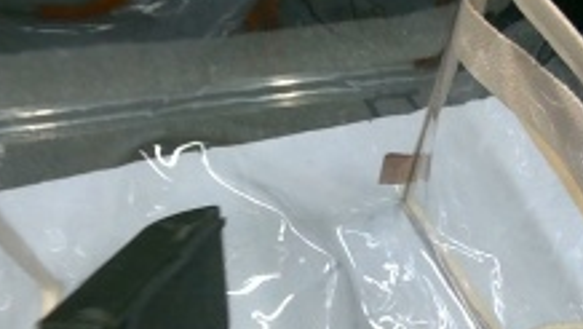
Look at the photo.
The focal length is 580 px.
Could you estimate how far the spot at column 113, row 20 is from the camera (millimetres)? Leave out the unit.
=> 264
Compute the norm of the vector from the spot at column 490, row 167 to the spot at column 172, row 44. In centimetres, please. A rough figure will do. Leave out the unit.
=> 24
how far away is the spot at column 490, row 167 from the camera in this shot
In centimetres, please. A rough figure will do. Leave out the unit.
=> 42
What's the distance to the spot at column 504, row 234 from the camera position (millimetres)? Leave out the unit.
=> 377
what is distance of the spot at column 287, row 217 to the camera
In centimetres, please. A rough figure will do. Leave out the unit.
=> 36
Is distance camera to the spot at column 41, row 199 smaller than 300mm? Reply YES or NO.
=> NO
